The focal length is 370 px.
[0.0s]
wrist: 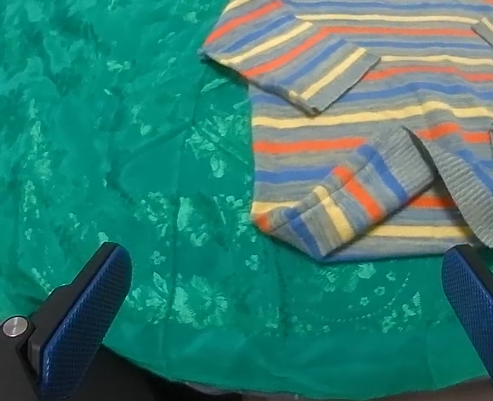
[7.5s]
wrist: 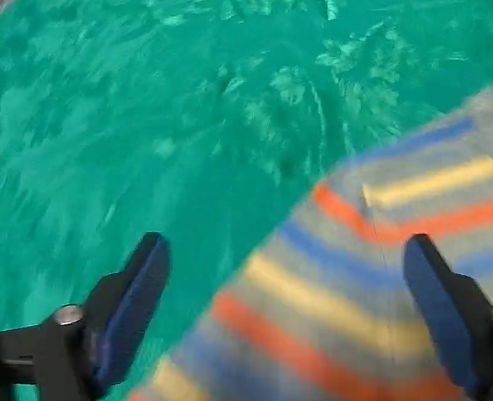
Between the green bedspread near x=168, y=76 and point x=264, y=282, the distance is 8.5 inches.
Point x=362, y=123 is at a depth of 9.1 inches.
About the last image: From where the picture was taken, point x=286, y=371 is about 6.7 inches away.
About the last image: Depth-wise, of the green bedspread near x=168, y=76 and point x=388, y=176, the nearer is point x=388, y=176.
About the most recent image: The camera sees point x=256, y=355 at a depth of 7.0 inches.
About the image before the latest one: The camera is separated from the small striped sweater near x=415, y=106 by 12.2 inches.
